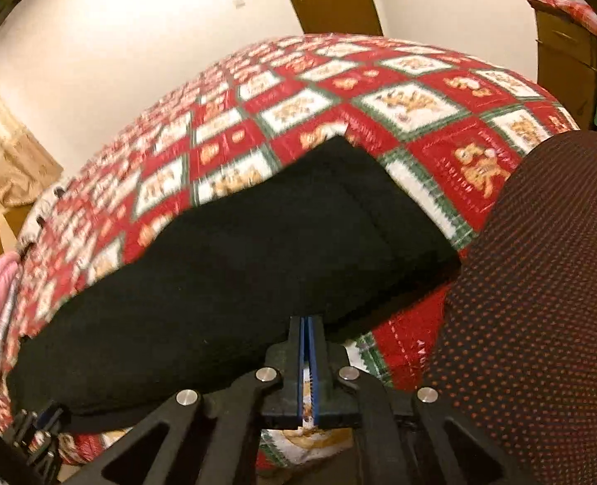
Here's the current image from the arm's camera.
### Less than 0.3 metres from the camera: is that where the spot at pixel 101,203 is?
no

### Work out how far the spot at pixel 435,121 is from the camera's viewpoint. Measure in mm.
192 millimetres

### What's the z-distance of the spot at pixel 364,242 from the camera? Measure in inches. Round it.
6 inches

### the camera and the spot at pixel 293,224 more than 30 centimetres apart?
no

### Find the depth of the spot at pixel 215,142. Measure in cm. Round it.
31 centimetres

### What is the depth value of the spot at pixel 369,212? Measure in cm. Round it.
16 centimetres

